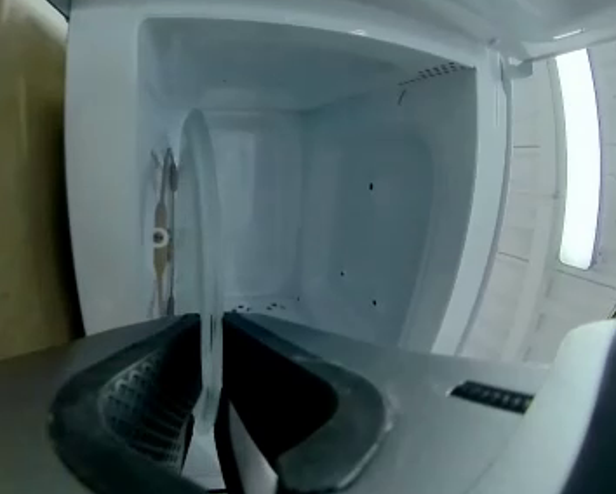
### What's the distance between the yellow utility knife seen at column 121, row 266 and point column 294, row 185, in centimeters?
can't see any yellow utility knife

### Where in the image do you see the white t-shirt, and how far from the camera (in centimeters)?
not found

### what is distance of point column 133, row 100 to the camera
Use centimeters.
6.4cm

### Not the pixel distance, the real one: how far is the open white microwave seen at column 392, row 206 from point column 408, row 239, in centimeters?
3.2cm

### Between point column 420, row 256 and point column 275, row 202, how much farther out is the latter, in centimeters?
16.5cm

